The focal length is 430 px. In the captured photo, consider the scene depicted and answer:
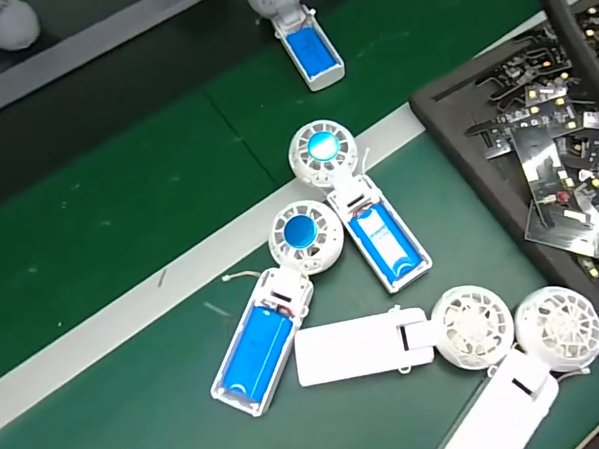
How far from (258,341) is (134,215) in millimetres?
208

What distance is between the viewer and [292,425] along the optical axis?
370 millimetres

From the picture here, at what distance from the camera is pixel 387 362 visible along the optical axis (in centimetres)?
35.0

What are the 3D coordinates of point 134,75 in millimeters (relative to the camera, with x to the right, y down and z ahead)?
(-241, -224, 671)

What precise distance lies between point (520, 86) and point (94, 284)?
18.61 inches

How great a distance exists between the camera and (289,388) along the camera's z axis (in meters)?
0.377

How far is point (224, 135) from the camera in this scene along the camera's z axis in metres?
0.489

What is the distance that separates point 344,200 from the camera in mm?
400

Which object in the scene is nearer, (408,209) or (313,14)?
(408,209)

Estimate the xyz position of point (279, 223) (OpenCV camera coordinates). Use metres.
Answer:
(-0.014, -0.002, 0.372)

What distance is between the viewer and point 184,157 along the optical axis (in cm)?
48.9

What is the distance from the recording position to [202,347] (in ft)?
1.322

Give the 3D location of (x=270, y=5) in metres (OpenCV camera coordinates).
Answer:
(-0.032, -0.260, 0.503)

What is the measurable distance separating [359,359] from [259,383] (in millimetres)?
83

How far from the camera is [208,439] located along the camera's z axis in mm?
375

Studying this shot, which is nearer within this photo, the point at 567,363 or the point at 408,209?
the point at 567,363

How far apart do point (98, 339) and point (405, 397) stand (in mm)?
277

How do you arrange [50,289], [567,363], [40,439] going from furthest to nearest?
[50,289] → [40,439] → [567,363]

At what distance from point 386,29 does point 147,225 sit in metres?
0.353

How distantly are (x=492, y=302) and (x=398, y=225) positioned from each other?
0.106 metres

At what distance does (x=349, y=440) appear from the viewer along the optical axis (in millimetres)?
364

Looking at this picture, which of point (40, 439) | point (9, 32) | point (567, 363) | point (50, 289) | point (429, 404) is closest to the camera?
point (567, 363)

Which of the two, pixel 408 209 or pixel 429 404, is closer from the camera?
pixel 429 404
